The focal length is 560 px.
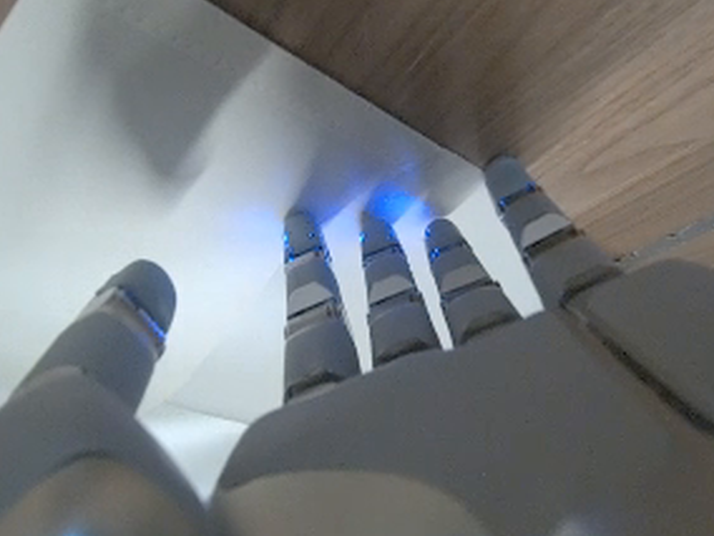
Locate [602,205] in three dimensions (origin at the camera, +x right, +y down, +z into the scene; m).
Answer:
(0.101, -0.024, 0.229)

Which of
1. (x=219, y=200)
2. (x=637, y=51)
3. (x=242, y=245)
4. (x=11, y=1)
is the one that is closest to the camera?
(x=11, y=1)

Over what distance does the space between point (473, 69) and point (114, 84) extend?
0.090 metres

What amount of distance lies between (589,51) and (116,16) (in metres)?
0.116

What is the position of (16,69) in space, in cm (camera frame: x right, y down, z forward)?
(-7.9, -4.3, 12.9)

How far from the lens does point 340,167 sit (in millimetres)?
163

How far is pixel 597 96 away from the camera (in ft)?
0.529

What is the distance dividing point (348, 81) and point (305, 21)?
0.023m

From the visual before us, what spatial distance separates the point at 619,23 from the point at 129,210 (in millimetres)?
144

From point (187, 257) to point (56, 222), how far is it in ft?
0.132

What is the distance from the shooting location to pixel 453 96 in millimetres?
156

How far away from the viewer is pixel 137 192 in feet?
0.536

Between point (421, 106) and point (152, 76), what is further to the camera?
point (421, 106)

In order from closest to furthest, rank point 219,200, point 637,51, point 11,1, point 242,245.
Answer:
point 11,1 → point 637,51 → point 219,200 → point 242,245

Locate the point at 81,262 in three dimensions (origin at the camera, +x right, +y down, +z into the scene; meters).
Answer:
(-0.091, -0.002, 0.191)

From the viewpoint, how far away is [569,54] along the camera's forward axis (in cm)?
14.4

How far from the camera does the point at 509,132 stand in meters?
0.173

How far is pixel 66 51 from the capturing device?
0.405ft

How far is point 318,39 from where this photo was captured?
131mm

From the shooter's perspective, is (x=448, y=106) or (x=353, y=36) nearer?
(x=353, y=36)

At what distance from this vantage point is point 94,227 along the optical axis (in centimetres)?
17.6

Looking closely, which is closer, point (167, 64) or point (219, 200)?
point (167, 64)

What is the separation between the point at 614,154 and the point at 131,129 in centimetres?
15.7
